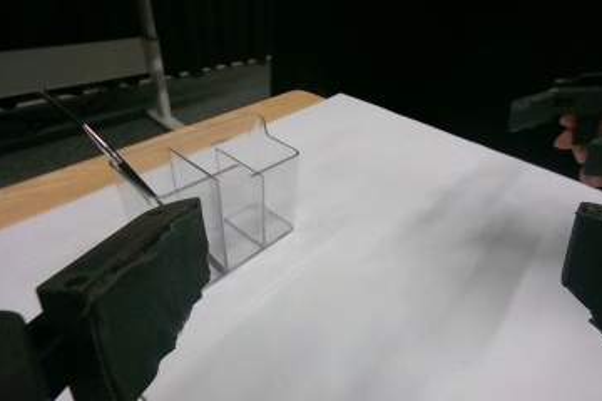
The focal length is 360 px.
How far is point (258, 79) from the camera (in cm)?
234.8
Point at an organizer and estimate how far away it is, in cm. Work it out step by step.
Position in the image: (246, 199)
Endpoints: (196, 131), (237, 265)
Size in pixels = √((237 - 196)² + (265 - 131)²) = 140 px
True size ≈ 11.5 cm
Depth = focal length × true size / size in pixels = 360 × 11.5 / 140 = 29.6 cm
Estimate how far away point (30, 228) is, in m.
0.318
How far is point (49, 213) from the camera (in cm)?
33.4
